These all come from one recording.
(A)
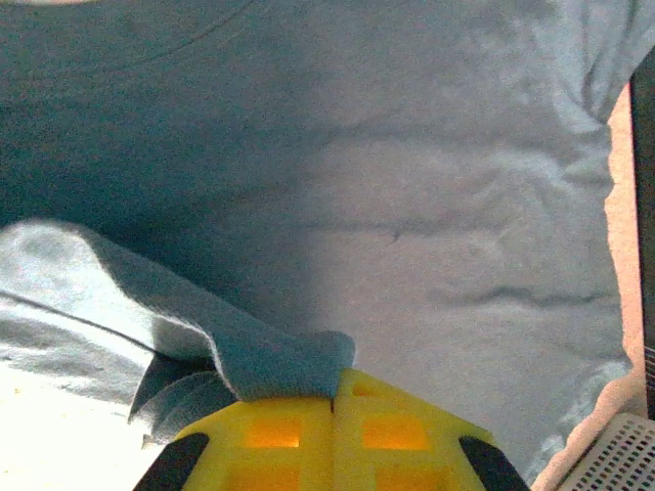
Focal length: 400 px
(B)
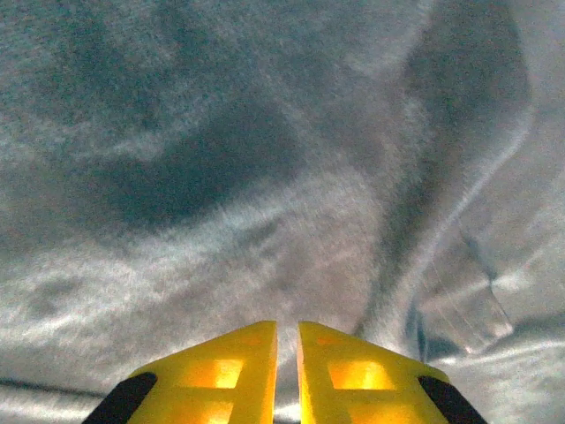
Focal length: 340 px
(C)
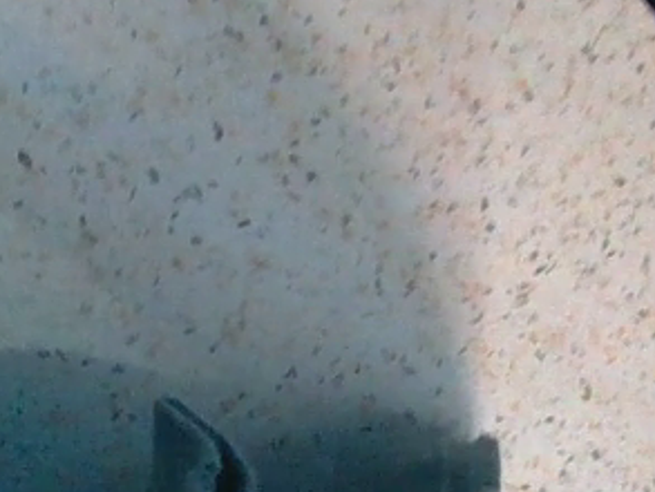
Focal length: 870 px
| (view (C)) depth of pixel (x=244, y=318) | 20.0 centimeters. |
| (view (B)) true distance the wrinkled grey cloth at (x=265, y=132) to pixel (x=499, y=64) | 8.5 centimeters. |
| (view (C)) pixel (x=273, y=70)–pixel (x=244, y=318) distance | 5.8 centimeters. |
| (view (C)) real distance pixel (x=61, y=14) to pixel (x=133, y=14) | 1.6 centimeters. |
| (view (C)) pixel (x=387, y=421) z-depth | 22.1 centimeters. |
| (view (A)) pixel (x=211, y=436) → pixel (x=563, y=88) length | 35.2 centimeters. |
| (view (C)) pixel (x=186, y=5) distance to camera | 19.2 centimeters. |
